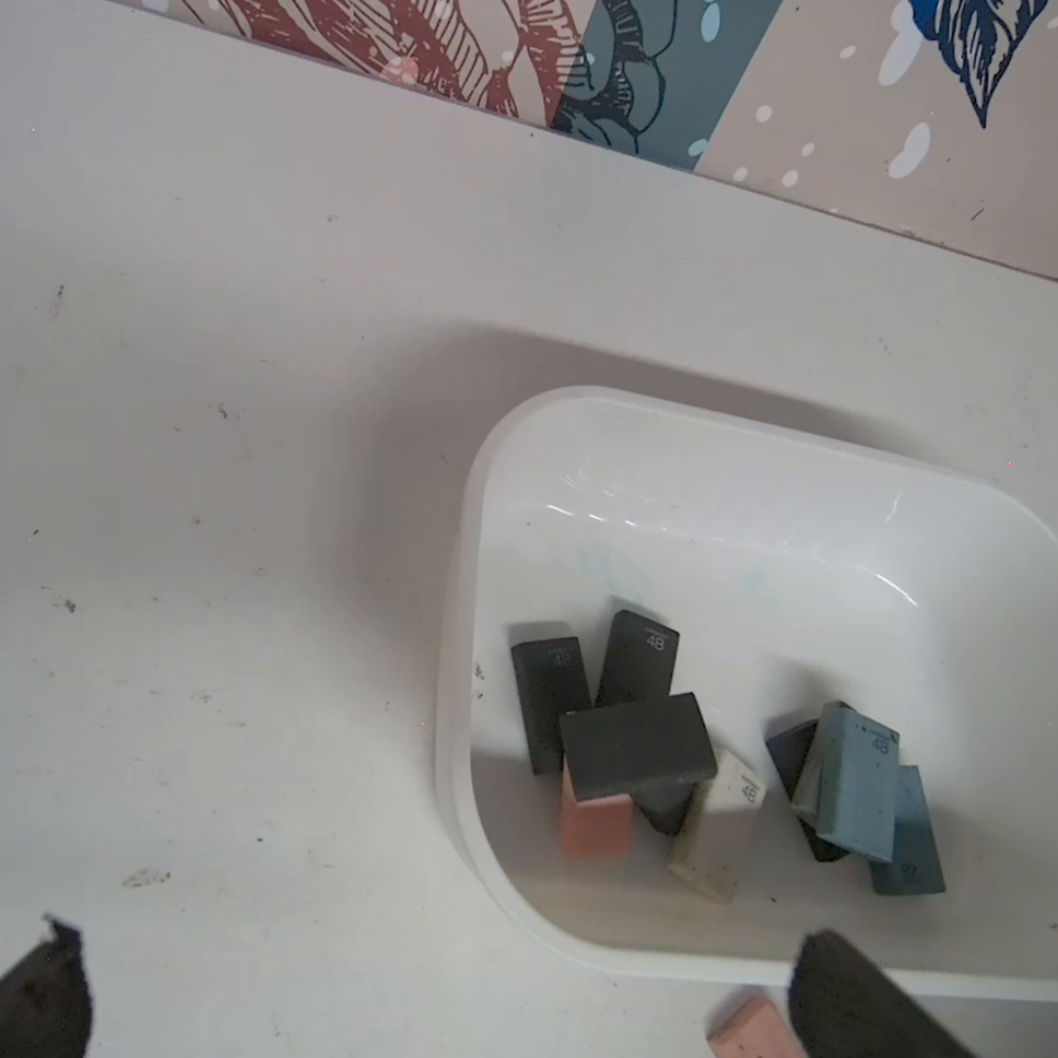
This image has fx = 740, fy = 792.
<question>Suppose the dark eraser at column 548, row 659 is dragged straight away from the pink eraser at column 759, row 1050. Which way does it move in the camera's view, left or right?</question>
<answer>left</answer>
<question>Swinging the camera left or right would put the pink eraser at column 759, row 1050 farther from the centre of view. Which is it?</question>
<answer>left</answer>
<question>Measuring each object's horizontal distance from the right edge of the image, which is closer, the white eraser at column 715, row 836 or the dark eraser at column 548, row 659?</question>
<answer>the white eraser</answer>
